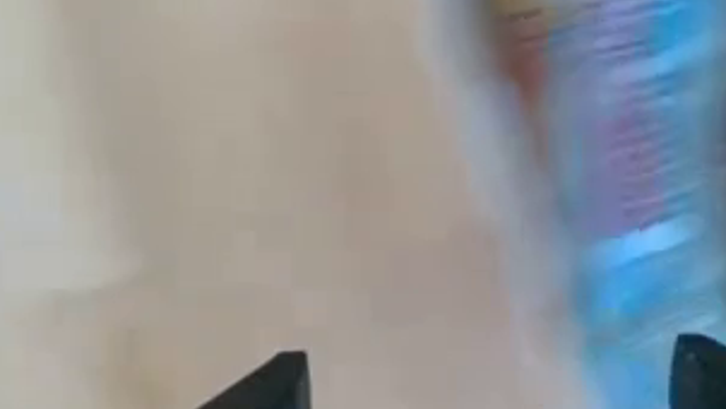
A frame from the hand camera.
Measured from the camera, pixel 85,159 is 0.25 metres away.
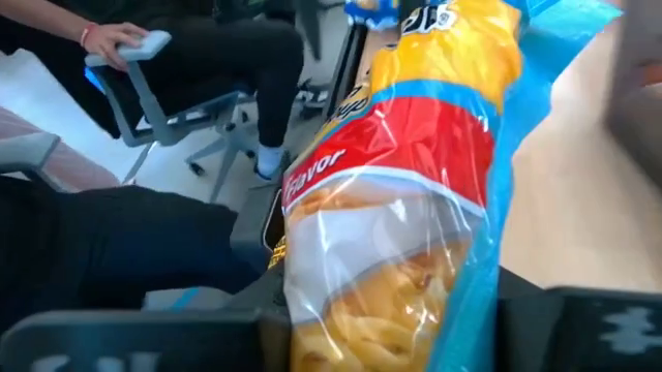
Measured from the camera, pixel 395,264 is 0.06 metres away.
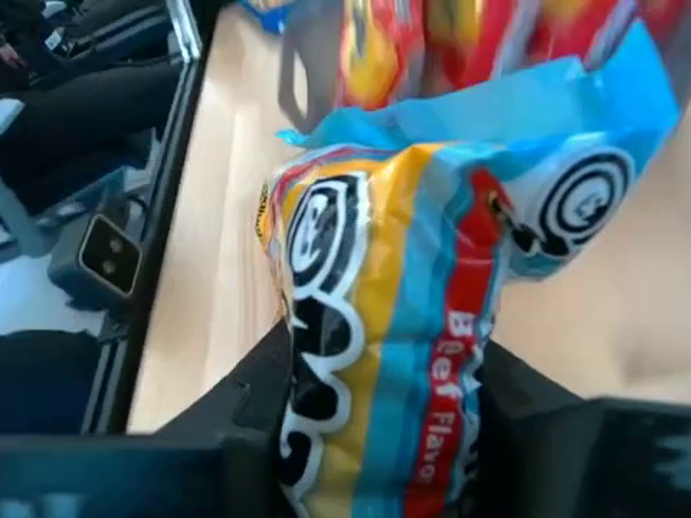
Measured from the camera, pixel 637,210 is 0.21 metres away.
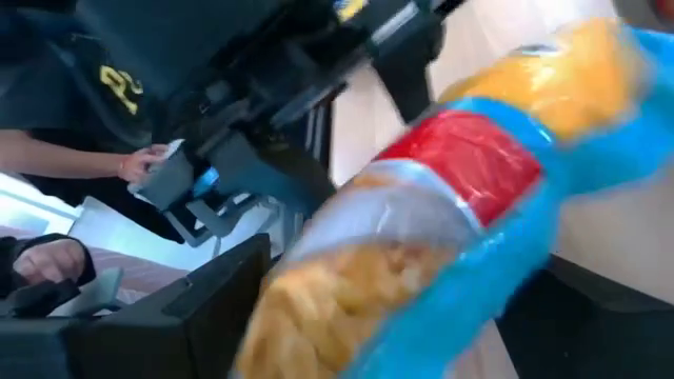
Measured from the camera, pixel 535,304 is 0.08 metres away.
